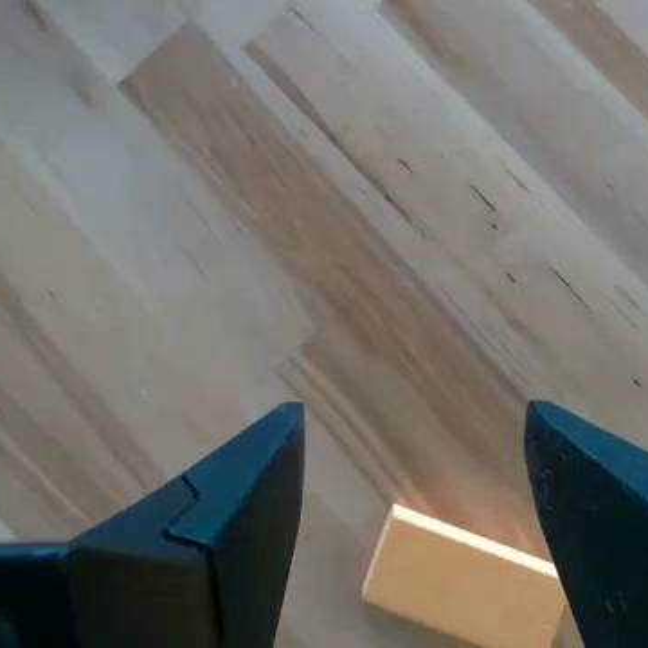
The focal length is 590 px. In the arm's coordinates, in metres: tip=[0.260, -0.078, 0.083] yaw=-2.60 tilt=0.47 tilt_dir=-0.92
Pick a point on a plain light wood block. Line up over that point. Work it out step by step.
Plain light wood block: at (452, 578)
Spot straight below the gripper: (411, 409)
Gap right in the image ≈ 0.012 m
Gap up in the image ≈ -0.054 m
Image right, in the arm's axes = (cos(yaw), sin(yaw)) = (cos(-2.60), sin(-2.60)) = (-0.857, -0.516)
Image up, in the arm's axes = (-sin(yaw), cos(yaw)) = (0.516, -0.857)
Move = gap right × image right + gap up × image up = 0.012 × (-0.857, -0.516) + (-0.054) × (0.516, -0.857) = (-0.038, 0.040) m
Target = tip + move = (0.260, -0.078) + (-0.038, 0.040) = (0.222, -0.038) m
Length of the move = √((-0.038)² + 0.040²) = 0.055 m
Lined up before the move (within 0.02 m)? 0.055 ≥ 0.02, so no
